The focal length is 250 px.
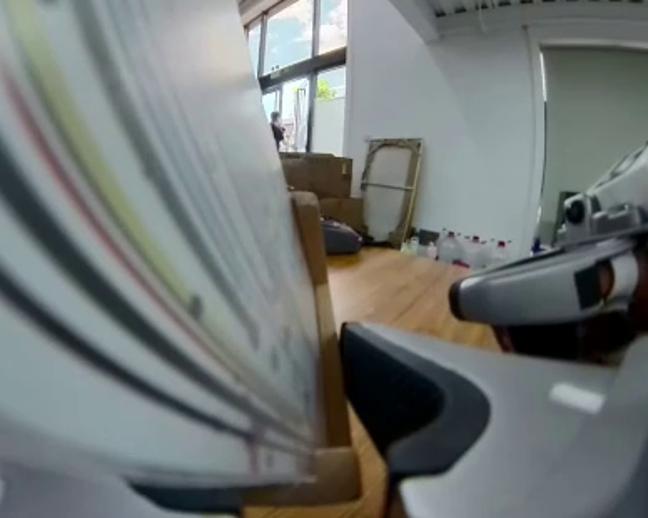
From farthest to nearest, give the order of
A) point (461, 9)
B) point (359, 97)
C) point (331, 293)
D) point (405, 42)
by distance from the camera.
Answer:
1. point (359, 97)
2. point (405, 42)
3. point (461, 9)
4. point (331, 293)

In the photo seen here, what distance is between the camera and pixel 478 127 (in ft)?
7.330

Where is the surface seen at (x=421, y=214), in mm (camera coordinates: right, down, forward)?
(1125, -475, 2816)

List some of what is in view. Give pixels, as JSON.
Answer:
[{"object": "card", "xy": [79, 159]}]

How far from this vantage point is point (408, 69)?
2436 millimetres

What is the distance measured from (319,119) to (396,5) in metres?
2.305

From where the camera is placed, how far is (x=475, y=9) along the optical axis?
1.711 m

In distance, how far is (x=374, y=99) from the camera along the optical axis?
9.152 ft

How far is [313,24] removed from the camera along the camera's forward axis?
3262 millimetres

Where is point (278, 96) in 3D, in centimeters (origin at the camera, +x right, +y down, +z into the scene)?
(-82.7, -311.5, 411.7)

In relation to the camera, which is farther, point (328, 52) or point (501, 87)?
point (328, 52)

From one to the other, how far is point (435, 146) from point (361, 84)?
132.5cm

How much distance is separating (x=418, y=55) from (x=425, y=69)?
0.203 metres

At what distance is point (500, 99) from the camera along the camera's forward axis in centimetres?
201.6

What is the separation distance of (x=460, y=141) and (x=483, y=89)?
2.017ft

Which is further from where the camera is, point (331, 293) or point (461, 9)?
point (461, 9)

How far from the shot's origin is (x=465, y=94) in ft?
7.189

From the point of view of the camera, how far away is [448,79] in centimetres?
223.1
